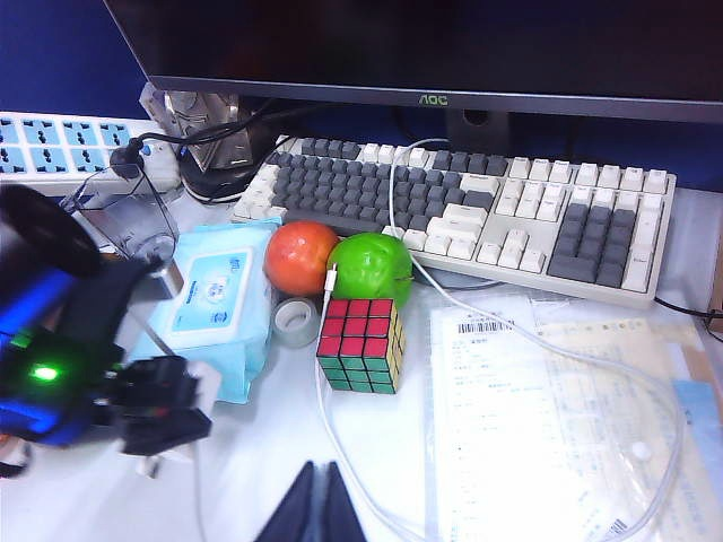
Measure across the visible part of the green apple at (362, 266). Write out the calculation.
Physical span ≈ 7.8 cm
Opposite edges: (328, 259), (411, 276)
Span in pixels = √((411 - 328)² + (276 - 259)²) = 85 px
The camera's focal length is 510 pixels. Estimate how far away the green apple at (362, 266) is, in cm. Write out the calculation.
Distance from the camera = focal length × physical span / span in pixels = 510 × 7.8 / 85 = 46.8 cm
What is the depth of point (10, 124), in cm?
58.0
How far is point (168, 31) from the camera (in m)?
0.469
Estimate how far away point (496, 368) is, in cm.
42.3
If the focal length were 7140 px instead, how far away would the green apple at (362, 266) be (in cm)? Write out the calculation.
Distance from the camera = focal length × physical span / span in pixels = 7140 × 7.8 / 85 = 655.2 cm
